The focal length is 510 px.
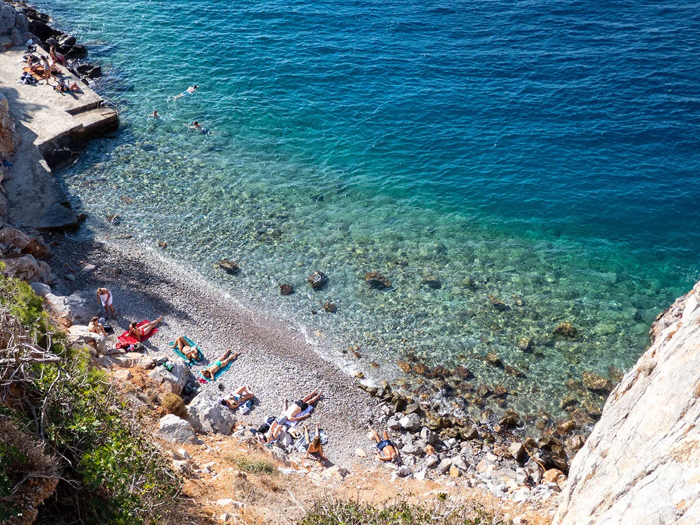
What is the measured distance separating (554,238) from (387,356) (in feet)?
45.5

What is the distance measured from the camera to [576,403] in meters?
21.6

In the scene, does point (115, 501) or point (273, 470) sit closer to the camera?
point (115, 501)

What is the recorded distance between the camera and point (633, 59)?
43.8 meters

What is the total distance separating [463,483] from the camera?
18071mm

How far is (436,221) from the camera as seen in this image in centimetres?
3126

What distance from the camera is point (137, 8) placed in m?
54.4

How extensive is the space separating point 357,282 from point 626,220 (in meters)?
17.4

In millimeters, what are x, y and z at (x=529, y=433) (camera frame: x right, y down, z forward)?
(7097, 6745, 20508)

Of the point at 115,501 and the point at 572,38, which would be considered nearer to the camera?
the point at 115,501

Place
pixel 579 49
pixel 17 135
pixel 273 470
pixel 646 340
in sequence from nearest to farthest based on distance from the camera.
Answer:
pixel 273 470, pixel 646 340, pixel 17 135, pixel 579 49

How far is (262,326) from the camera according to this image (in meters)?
24.1

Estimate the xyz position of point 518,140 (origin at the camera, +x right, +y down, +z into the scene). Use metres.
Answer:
(11.91, -8.63, 36.80)

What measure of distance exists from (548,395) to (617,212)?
1550 cm

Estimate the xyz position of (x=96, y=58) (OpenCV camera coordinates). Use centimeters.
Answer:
(-2242, -1801, 4490)

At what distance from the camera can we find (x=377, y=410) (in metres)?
21.1

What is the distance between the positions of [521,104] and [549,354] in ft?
76.6

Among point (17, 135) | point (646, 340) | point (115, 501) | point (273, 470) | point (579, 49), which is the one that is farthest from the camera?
point (579, 49)

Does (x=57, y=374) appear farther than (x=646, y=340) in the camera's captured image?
No

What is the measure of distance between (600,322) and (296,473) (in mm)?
16716

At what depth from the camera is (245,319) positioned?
24322 mm

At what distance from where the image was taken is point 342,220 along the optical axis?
101ft

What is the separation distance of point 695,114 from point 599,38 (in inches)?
537
